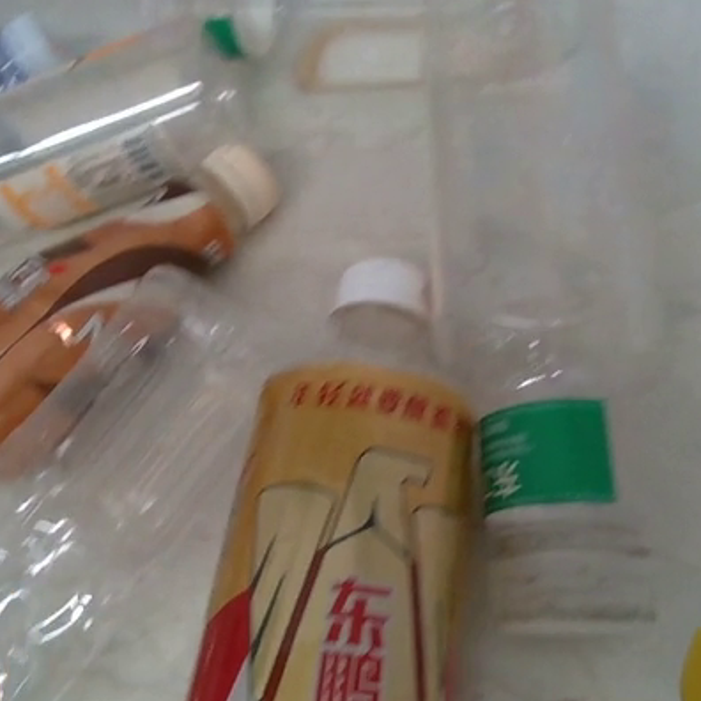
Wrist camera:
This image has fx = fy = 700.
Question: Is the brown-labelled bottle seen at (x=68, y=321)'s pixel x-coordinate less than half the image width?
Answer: Yes

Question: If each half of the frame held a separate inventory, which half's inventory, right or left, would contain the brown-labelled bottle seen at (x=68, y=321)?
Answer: Left

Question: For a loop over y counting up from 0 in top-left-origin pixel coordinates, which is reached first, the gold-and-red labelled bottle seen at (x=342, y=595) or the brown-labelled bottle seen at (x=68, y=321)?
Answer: The brown-labelled bottle

